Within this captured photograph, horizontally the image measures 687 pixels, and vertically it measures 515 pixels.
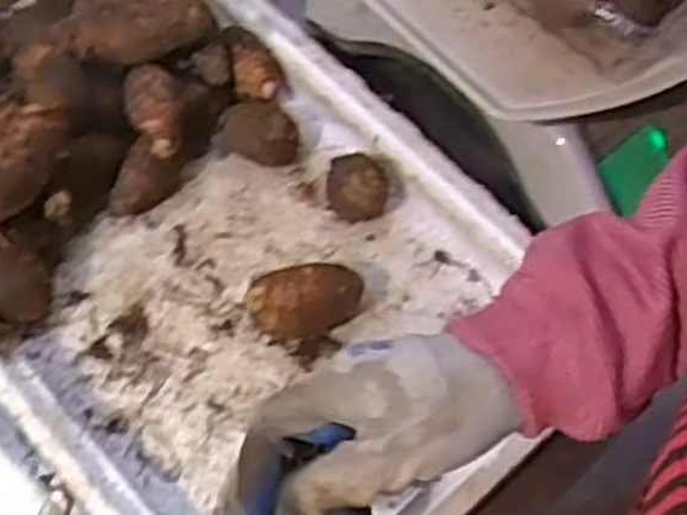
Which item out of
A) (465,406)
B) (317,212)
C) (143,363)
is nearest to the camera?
(465,406)

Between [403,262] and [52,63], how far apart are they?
252 millimetres

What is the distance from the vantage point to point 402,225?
628 mm

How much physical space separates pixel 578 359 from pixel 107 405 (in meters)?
0.284

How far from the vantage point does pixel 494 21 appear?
0.590 m

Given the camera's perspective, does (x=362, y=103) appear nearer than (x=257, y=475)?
No

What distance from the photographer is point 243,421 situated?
557 millimetres

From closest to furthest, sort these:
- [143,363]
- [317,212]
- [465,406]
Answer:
1. [465,406]
2. [143,363]
3. [317,212]

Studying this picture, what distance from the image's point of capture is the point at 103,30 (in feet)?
1.953

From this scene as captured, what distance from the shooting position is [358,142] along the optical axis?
2.114 feet

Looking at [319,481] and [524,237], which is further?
[524,237]

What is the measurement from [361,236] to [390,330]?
0.071 m

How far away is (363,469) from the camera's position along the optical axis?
0.402 meters

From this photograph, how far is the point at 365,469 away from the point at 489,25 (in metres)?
0.307

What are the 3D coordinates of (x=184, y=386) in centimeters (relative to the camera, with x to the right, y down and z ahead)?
(-9.3, 7.5, 56.5)

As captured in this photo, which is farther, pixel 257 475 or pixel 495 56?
pixel 495 56

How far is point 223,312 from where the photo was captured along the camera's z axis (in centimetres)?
59.3

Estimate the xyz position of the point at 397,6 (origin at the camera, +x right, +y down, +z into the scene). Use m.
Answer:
(0.033, -0.152, 0.586)

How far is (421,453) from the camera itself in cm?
39.9

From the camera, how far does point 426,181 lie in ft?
2.048

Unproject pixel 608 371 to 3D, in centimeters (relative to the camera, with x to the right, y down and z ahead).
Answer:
(11.0, 4.7, 39.8)

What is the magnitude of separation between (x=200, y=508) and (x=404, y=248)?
0.682ft

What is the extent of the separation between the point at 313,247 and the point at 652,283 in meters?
0.265
